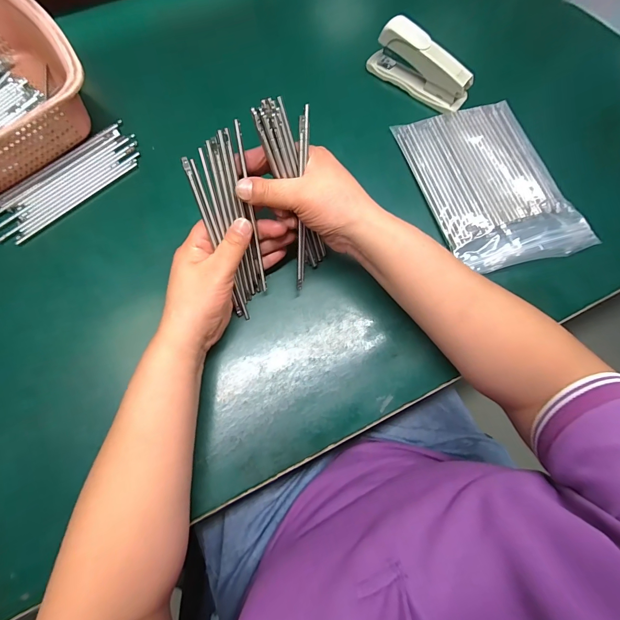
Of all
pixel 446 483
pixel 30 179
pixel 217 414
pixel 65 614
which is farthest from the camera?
pixel 30 179

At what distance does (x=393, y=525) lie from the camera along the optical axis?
0.244 meters

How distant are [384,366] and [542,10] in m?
0.586

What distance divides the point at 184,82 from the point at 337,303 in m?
0.355

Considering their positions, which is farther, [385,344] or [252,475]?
[385,344]

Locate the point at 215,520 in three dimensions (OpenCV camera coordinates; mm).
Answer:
(-112, 244, 406)

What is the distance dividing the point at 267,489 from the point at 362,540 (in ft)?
0.611

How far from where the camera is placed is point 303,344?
314 mm

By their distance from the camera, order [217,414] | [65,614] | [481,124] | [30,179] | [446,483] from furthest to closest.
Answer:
[481,124] → [30,179] → [217,414] → [446,483] → [65,614]

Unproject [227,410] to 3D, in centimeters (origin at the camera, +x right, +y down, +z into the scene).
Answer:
(-7.3, 8.6, 29.6)

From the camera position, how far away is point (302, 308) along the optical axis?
1.061 feet

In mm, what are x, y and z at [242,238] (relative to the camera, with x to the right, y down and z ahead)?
(-56, -59, 265)

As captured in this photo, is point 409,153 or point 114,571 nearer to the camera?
point 114,571

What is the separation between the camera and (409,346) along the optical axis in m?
0.316

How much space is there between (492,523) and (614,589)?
0.187ft

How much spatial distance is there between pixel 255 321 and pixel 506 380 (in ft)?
0.699

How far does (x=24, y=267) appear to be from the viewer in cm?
32.3

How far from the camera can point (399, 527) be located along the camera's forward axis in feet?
0.793

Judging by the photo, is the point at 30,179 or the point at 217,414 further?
the point at 30,179

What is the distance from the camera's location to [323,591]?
0.222 metres

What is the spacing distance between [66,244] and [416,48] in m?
0.435

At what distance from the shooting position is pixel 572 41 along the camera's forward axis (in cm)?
45.7

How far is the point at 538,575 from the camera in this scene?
0.194 meters
